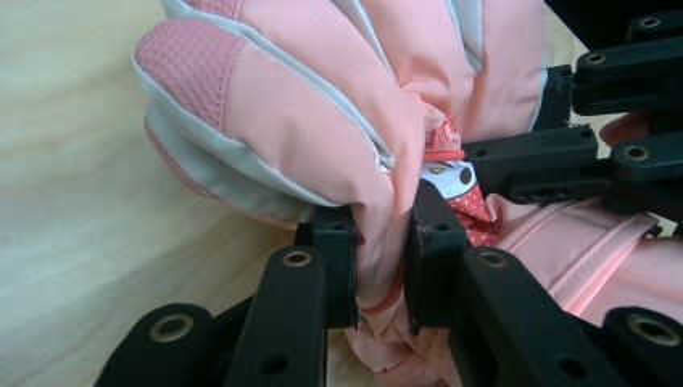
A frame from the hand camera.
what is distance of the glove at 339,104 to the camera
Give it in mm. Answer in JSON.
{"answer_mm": 76}

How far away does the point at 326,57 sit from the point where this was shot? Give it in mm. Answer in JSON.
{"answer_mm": 73}

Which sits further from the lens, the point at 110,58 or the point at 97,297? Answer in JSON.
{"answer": "point at 110,58"}

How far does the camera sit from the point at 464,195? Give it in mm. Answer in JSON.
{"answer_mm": 92}

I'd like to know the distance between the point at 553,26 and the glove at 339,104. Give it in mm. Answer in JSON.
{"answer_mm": 302}

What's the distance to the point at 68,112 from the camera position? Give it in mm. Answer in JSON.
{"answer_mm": 132}

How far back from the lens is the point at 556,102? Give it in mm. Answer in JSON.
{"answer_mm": 113}

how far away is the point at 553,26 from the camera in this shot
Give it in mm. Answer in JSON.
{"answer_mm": 289}

